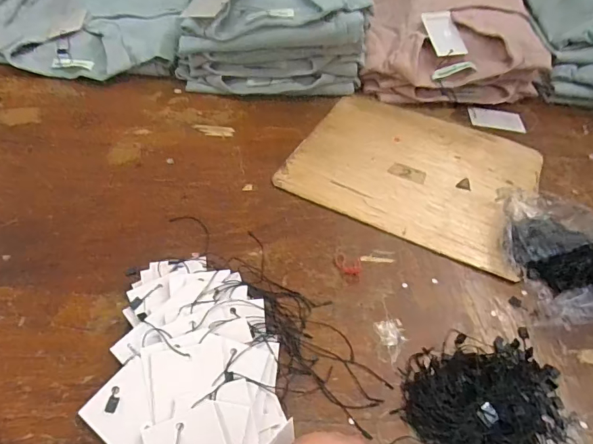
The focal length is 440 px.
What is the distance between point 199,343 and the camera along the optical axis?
31.9 centimetres

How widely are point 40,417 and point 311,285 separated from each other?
234mm

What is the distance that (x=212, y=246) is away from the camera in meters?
0.43

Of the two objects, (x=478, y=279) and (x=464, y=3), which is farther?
(x=464, y=3)

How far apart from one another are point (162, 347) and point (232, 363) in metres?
0.05

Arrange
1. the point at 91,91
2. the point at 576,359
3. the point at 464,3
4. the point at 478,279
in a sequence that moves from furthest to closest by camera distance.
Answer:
the point at 464,3 > the point at 91,91 > the point at 478,279 > the point at 576,359

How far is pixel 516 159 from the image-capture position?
1.884 ft

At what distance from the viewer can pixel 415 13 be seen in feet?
2.17

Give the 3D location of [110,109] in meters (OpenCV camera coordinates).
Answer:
(-0.245, -0.149, 0.575)

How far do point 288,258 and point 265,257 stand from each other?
24mm

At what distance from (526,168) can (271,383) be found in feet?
1.45

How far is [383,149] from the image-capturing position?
56.0 cm

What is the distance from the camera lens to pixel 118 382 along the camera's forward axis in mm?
306

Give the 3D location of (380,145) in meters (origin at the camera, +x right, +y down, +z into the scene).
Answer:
(0.109, -0.100, 0.567)

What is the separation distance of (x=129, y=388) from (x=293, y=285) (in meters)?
0.17

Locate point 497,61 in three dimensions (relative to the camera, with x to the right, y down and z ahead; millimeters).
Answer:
(281, -225, 611)

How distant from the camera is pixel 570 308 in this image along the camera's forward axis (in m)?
0.35

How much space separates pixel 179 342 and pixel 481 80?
552 millimetres

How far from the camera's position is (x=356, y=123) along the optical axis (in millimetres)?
593

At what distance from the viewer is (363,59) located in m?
0.63

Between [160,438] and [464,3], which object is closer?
[160,438]

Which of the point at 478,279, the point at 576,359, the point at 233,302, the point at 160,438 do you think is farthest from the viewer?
the point at 478,279

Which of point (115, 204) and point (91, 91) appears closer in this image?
point (115, 204)
